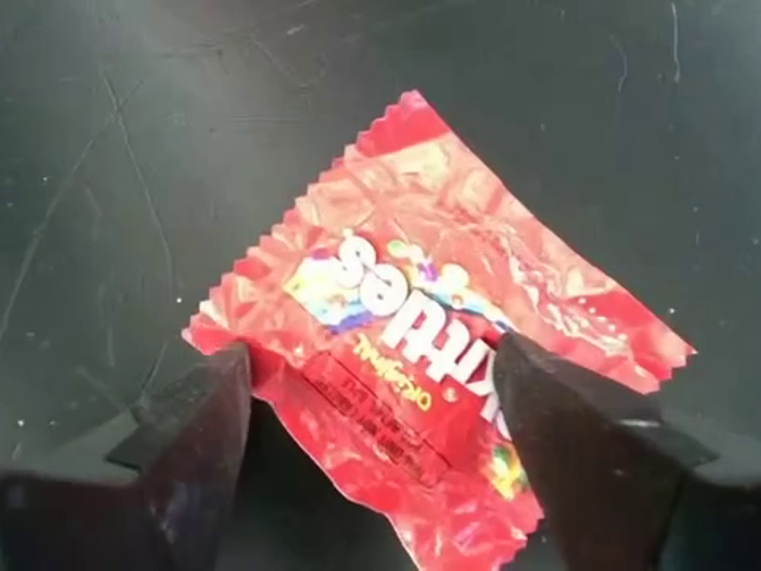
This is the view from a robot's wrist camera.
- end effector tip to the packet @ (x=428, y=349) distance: 0.5 in.
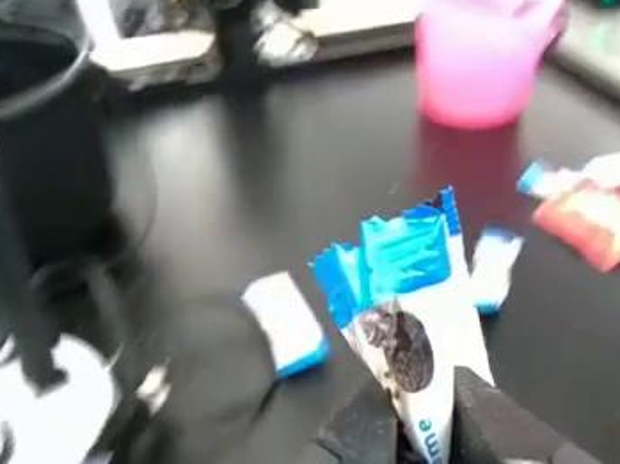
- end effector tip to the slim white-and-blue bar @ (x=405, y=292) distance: 1.0 in.
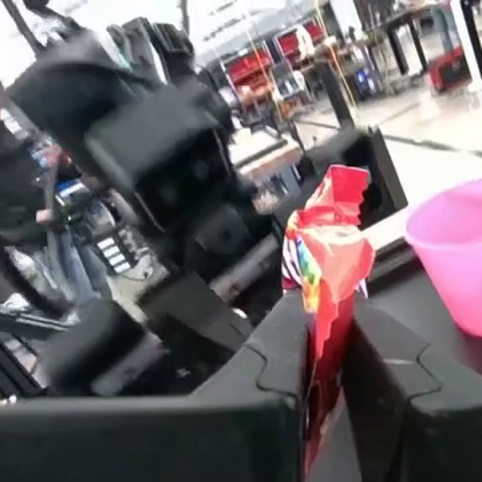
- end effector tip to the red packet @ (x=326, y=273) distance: 1.1 in.
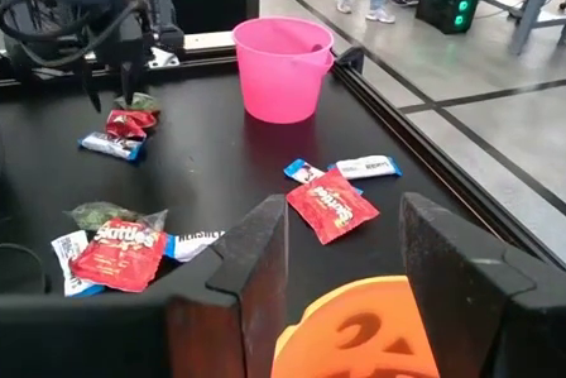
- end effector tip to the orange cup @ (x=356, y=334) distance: 7.1 in.
